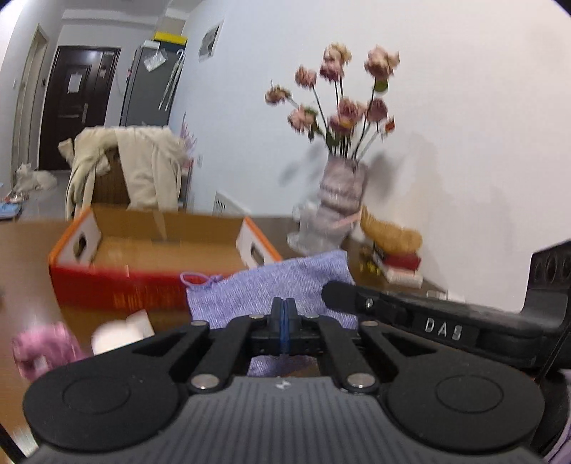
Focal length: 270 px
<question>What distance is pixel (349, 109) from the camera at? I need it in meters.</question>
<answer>0.598 m</answer>
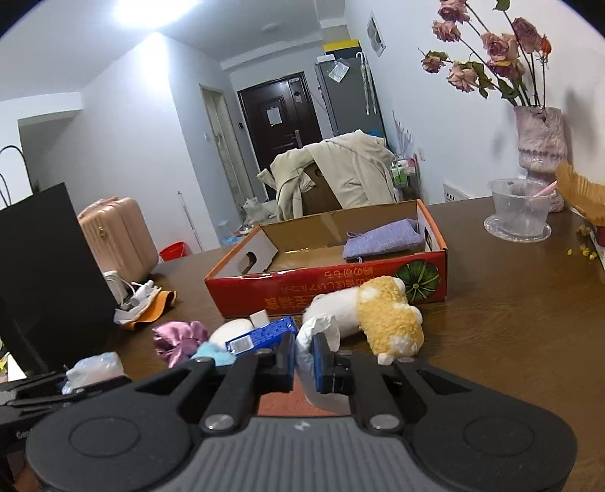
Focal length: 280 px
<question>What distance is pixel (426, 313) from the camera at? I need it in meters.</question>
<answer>0.314 m</answer>
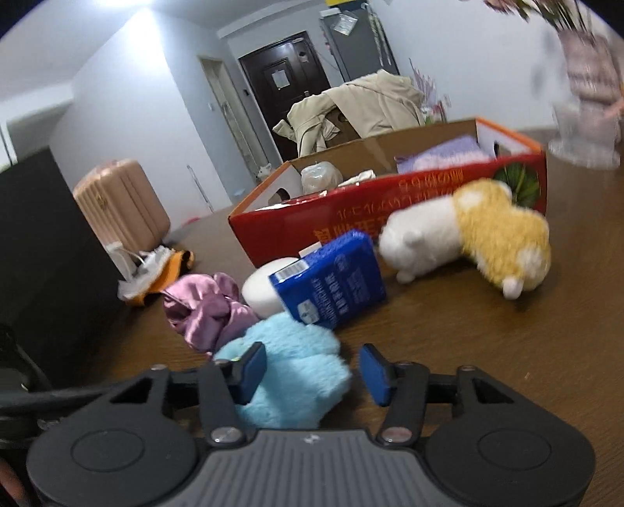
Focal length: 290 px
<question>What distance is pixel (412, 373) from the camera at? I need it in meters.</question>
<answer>0.091 m</answer>
